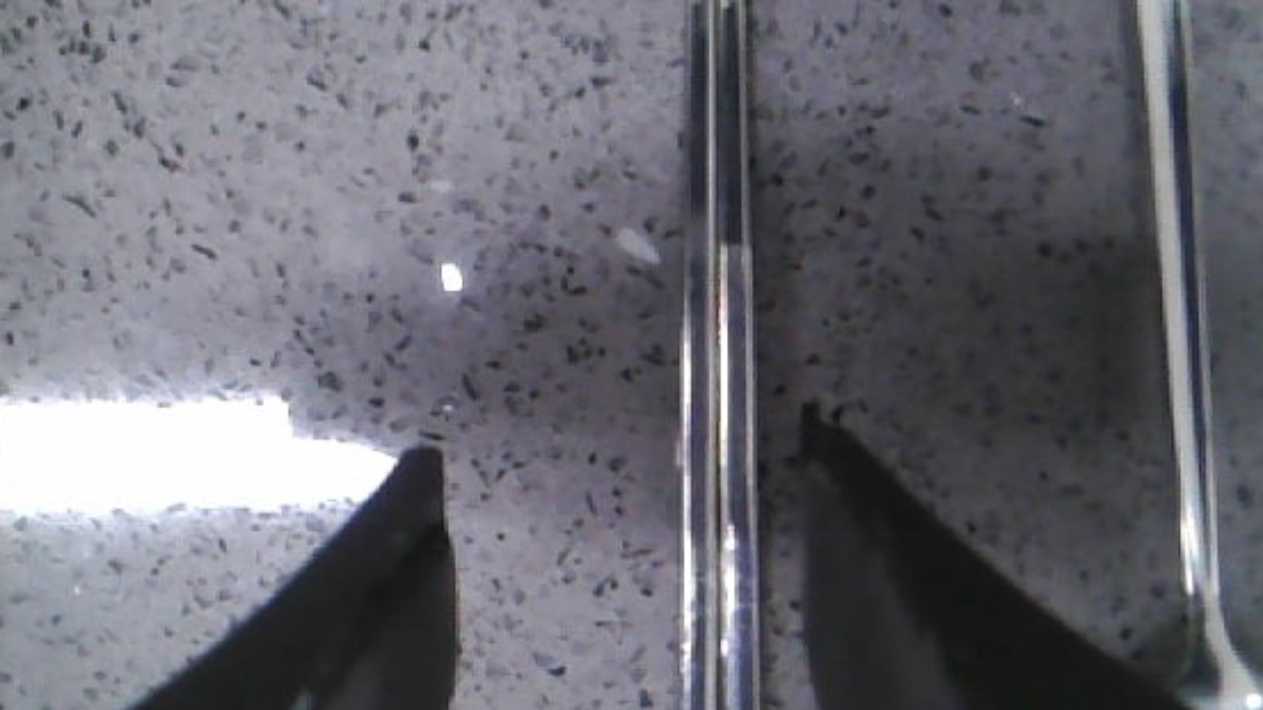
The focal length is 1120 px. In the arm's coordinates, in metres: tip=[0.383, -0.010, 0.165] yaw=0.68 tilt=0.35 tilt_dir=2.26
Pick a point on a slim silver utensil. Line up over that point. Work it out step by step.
Slim silver utensil: at (1218, 683)
Going straight down, the gripper lands at: (630, 421)
Gap right in the picture ≈ 0.087 m
Gap up in the picture ≈ -0.041 m
Picture right, in the arm's axes = (cos(yaw), sin(yaw)) = (cos(0.68), sin(0.68)) = (0.778, 0.629)
Picture up, in the arm's axes = (-sin(yaw), cos(yaw)) = (-0.629, 0.778)
Move = gap right × picture right + gap up × picture up = 0.087 × (0.778, 0.629) + (-0.041) × (-0.629, 0.778) = (0.093, 0.023) m
New position = tip + move = (0.383, -0.010) + (0.093, 0.023) = (0.476, 0.013) m
Distance to move = √(0.093² + 0.023²) = 0.096 m
Already lined up (within 0.02 m)? 0.096 ≥ 0.02, so no
